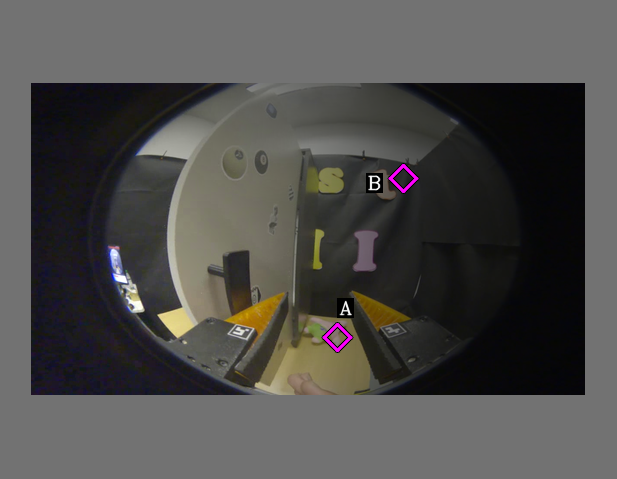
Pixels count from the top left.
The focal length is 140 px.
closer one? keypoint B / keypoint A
Keypoint A.
